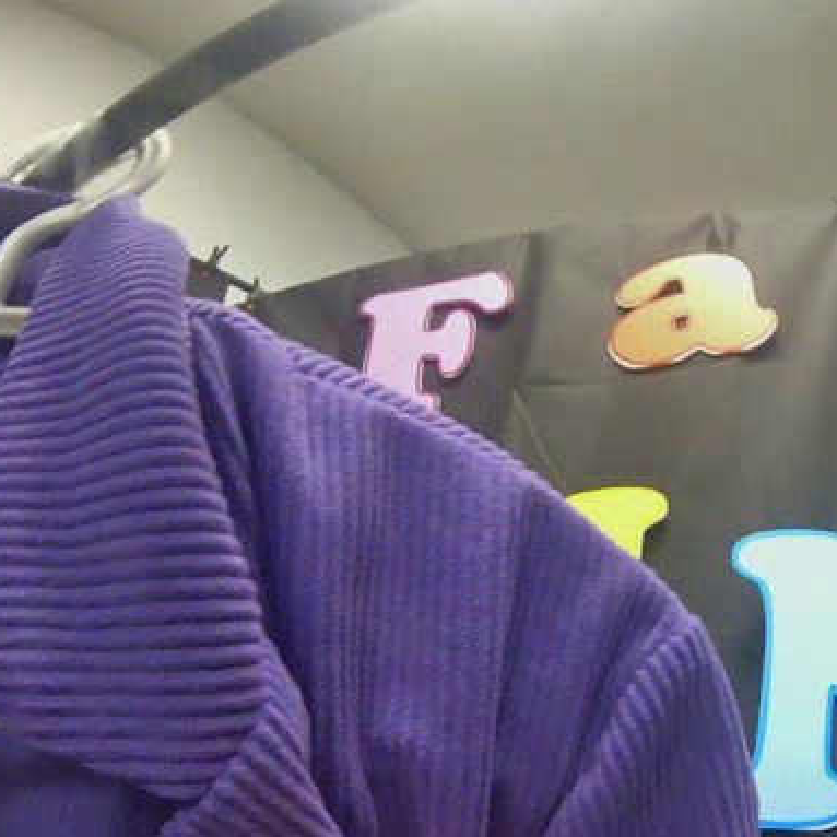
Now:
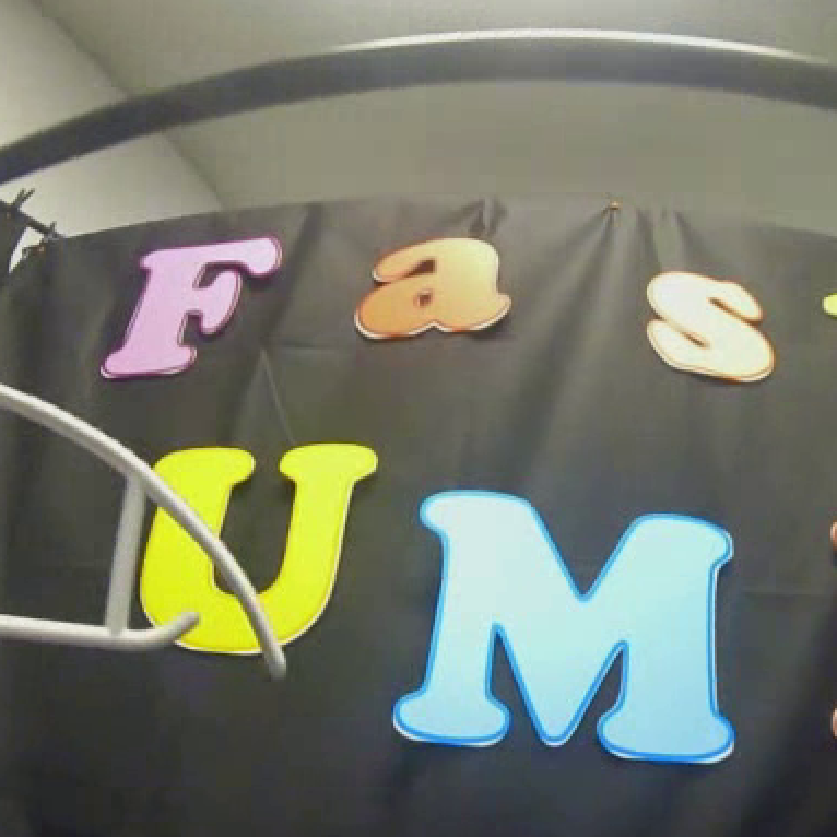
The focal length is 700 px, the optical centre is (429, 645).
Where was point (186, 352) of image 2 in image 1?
[429, 400]
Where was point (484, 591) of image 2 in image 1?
[815, 646]
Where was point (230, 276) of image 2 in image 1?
[461, 315]
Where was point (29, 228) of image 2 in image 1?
[231, 286]
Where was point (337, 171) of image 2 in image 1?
[531, 216]
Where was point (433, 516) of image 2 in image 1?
[747, 563]
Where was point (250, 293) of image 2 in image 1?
[486, 332]
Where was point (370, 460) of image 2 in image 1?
[658, 504]
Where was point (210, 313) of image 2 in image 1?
[448, 356]
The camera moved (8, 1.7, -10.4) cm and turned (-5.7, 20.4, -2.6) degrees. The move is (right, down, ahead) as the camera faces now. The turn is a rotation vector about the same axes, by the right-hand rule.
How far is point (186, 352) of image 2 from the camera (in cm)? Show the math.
Same point in image 1: (429, 400)
Lens distortion: too large to triangulate
Estimated depth ≈ 99.9 cm
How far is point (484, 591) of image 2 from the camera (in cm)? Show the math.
Same point in image 1: (815, 646)
Lens distortion: too large to triangulate
Estimated depth ≈ 77.8 cm
